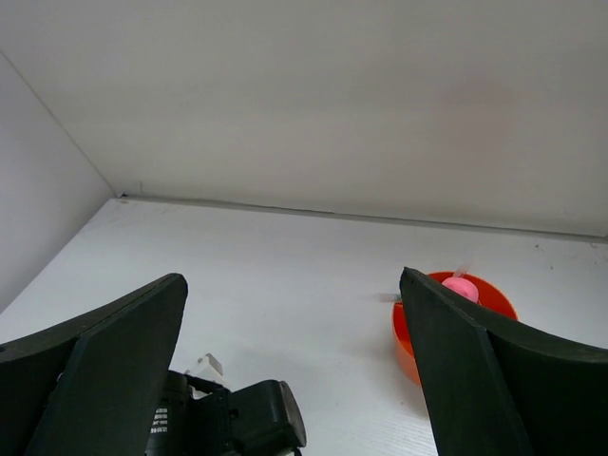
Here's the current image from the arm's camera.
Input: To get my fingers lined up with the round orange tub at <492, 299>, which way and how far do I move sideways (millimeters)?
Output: 245 millimeters right
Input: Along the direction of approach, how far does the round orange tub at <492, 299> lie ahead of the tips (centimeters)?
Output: Around 16 centimeters
